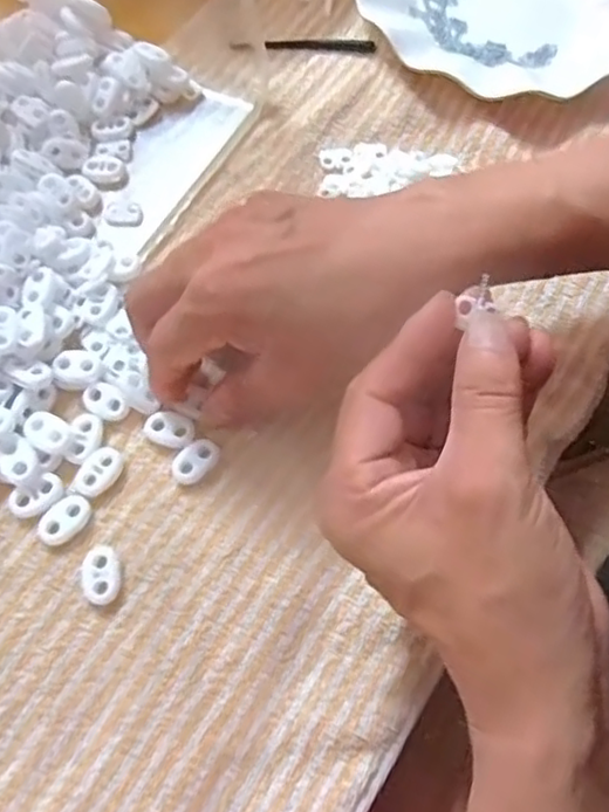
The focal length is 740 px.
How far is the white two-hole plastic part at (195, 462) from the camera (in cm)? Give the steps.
Opposite edges: (212, 442), (176, 482)
Real size ≈ 2.4 cm
Apparent size = √((212 - 176)² + (482 - 442)²) = 54 px
Depth = focal length × real size / apparent size = 740 × 2.4 / 54 = 32.9 cm
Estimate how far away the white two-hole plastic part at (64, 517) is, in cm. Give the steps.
Opposite edges: (42, 542), (87, 500)
Real size ≈ 2.7 cm
Apparent size = √((87 - 42)² + (542 - 500)²) = 62 px
Depth = focal length × real size / apparent size = 740 × 2.7 / 62 = 32.2 cm
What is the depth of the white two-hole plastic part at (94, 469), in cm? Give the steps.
Opposite edges: (116, 449), (81, 495)
Real size ≈ 2.5 cm
Apparent size = √((116 - 81)² + (495 - 449)²) = 58 px
Depth = focal length × real size / apparent size = 740 × 2.5 / 58 = 31.9 cm
